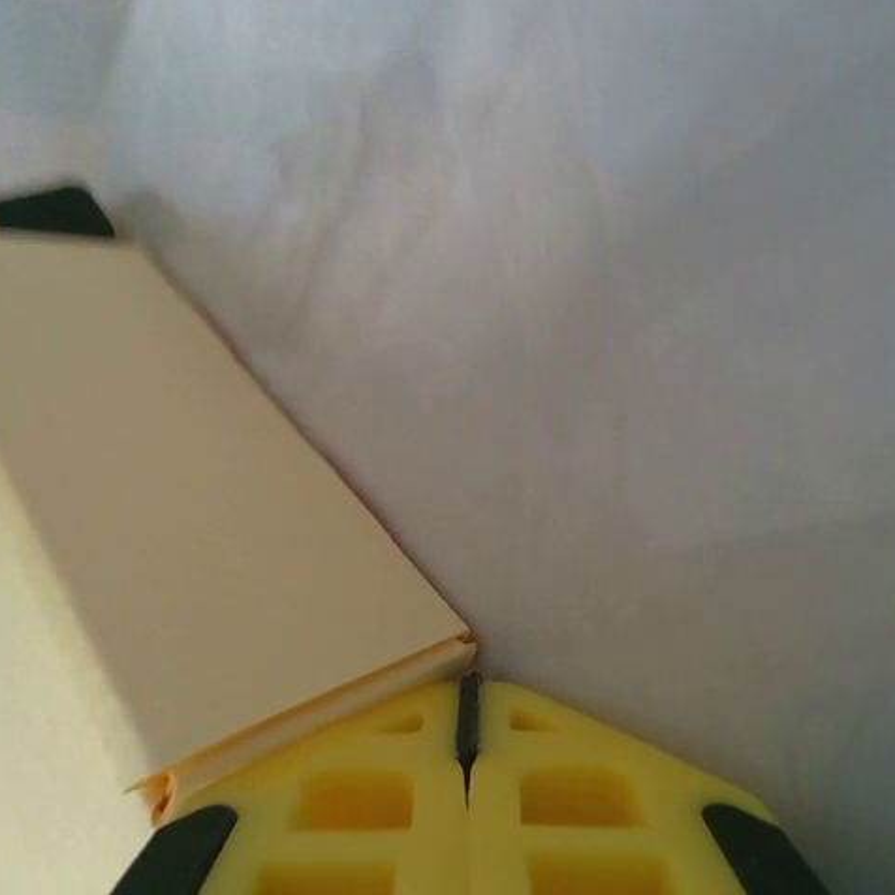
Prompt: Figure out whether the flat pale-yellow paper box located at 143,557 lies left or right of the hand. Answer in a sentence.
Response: With the gripper as reference, the flat pale-yellow paper box located at 143,557 sits to the left.

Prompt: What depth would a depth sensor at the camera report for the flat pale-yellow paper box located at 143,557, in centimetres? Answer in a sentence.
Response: The flat pale-yellow paper box located at 143,557 is at a depth of 8.5 centimeters.

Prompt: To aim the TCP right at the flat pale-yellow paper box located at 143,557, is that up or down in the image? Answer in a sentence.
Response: In image space, the end effector points at the flat pale-yellow paper box located at 143,557 after moving up.

